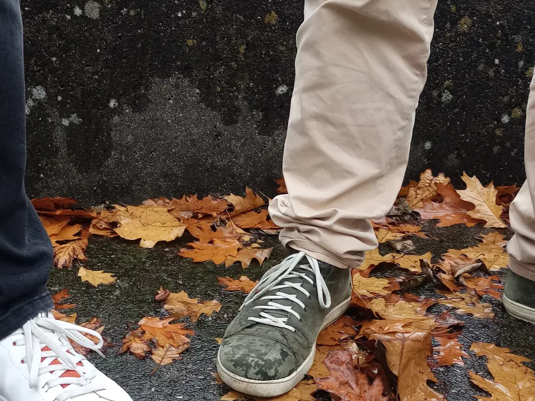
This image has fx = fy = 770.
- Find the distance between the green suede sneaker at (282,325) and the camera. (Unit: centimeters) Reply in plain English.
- From the viewpoint of this photo, the green suede sneaker at (282,325) is 72.2 centimeters away.
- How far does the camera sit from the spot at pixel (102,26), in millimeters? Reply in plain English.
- The spot at pixel (102,26) appears at a camera distance of 1024 millimeters.
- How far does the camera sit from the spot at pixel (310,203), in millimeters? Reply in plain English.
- The camera sees the spot at pixel (310,203) at a depth of 767 millimeters.
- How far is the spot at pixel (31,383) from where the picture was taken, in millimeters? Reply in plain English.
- The range from the camera to the spot at pixel (31,383) is 592 millimeters.
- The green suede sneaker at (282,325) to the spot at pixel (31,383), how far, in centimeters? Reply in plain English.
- The green suede sneaker at (282,325) and the spot at pixel (31,383) are 24.4 centimeters apart.
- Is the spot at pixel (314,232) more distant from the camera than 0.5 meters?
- yes
